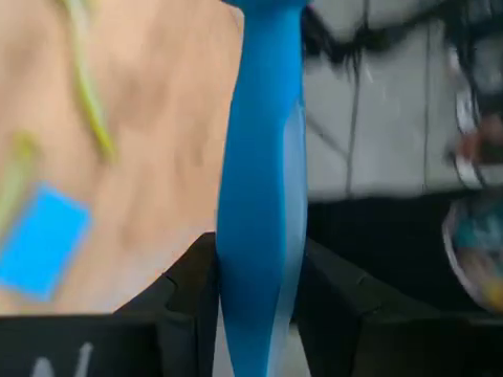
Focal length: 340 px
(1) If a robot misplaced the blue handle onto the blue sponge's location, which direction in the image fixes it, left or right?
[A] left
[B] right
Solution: B
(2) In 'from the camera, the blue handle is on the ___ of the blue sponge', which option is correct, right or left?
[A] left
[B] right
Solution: B
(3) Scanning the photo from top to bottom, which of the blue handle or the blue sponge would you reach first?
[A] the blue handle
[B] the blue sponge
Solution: A
